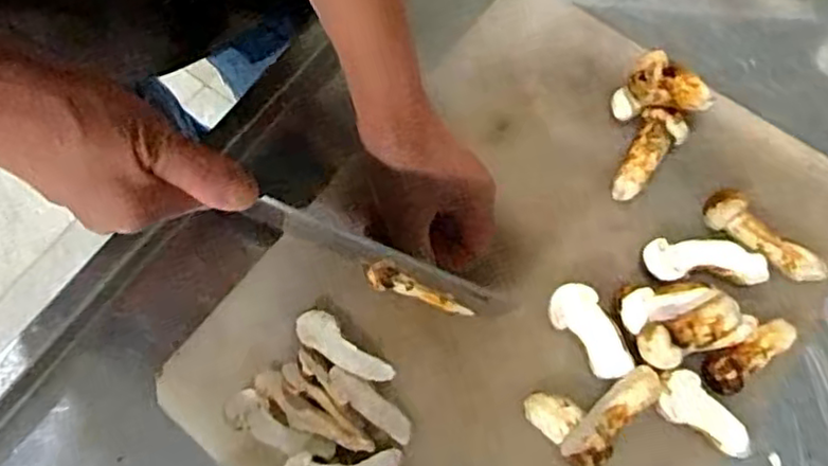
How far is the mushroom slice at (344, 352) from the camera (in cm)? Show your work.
Edge pixels: (296, 318), (393, 379)
True span ≈ 6.9 cm
Span in the image = √((393 − 296)² + (379 − 318)²) = 115 px
Focal length ≈ 700 px
Distance = focal length × true span ÷ span in the image = 700 × 6.9 ÷ 115 = 42.0 cm
